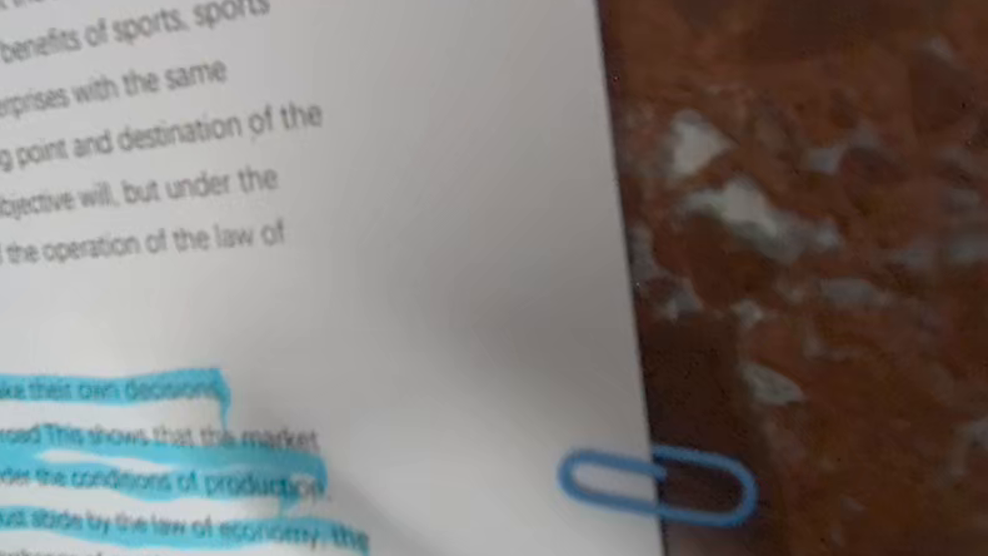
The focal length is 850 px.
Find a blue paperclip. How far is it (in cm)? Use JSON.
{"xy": [668, 452], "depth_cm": 9.5}
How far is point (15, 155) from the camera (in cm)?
11.5
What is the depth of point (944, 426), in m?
0.09
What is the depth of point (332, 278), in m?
0.10
